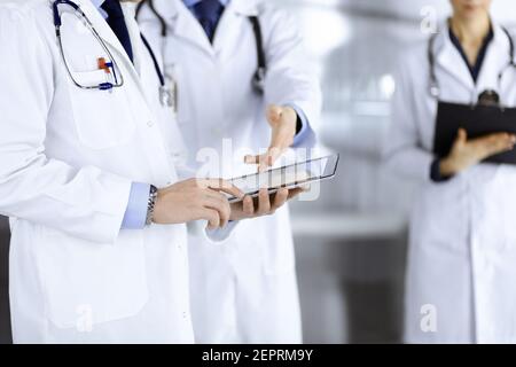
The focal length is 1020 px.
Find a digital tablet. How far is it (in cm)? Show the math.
Pixel: (287, 177)
Edges: (229, 197), (337, 164)
Size in pixels = √((337 - 229)² + (197 - 164)²) = 113 px
Physical size ≈ 21.2 cm
Distance from the camera = focal length × physical size / size in pixels = 1020 × 21.2 / 113 = 191.4 cm
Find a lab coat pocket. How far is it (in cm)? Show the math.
Pixel: (92, 279)
Edges: (39, 274), (146, 282)
Size in pixels = √((146 - 39)² + (282 - 274)²) = 107 px
Physical size ≈ 19.6 cm
Distance from the camera = focal length × physical size / size in pixels = 1020 × 19.6 / 107 = 186.8 cm
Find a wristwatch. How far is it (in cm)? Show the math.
Pixel: (151, 204)
Edges: (148, 225), (154, 186)
Size in pixels = √((154 - 148)² + (225 - 186)²) = 39 px
Physical size ≈ 7.0 cm
Distance from the camera = focal length × physical size / size in pixels = 1020 × 7.0 / 39 = 183.1 cm
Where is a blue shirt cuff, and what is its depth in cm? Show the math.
Pixel: (137, 207)
Edges: (132, 228), (142, 184)
Size in pixels = √((142 - 132)² + (228 - 184)²) = 45 px
Physical size ≈ 8.2 cm
Distance from the camera = focal length × physical size / size in pixels = 1020 × 8.2 / 45 = 185.9 cm
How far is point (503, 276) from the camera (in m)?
2.68
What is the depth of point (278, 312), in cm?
252.2
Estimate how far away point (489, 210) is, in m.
2.67
